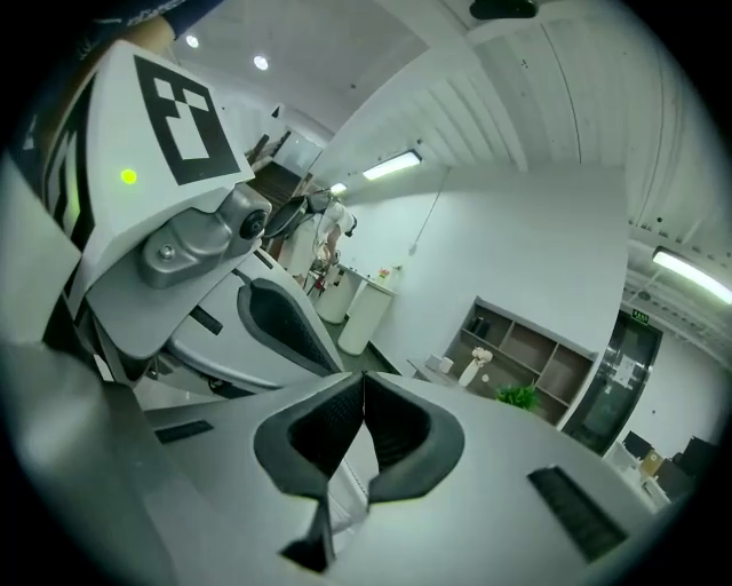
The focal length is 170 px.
depth order the surface at (347, 197) vs the surface at (371, 145) - farther:
the surface at (347, 197)
the surface at (483, 337) z-depth:
1.05 metres
est. distance the surface at (415, 173) to the surface at (483, 337):
2.64 metres
